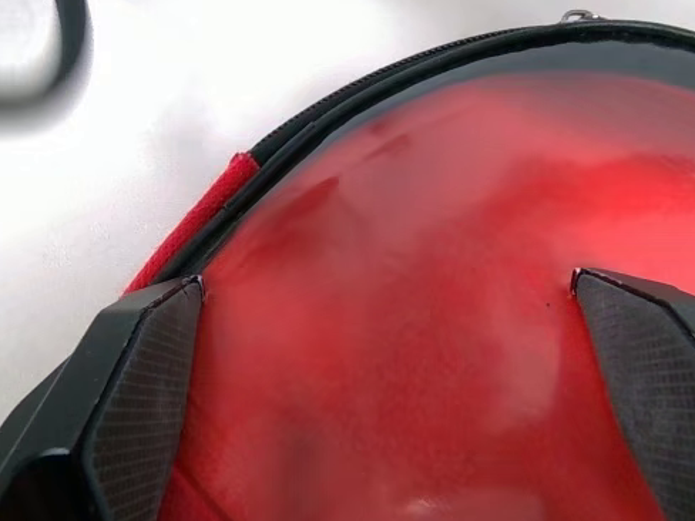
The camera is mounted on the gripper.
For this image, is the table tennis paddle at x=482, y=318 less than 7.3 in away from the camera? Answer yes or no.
yes
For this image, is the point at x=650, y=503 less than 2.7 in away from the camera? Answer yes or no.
no
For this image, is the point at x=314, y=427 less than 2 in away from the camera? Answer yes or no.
no
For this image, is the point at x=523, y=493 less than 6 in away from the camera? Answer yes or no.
yes
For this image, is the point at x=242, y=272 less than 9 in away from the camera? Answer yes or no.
yes
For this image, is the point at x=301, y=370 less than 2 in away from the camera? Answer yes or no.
no
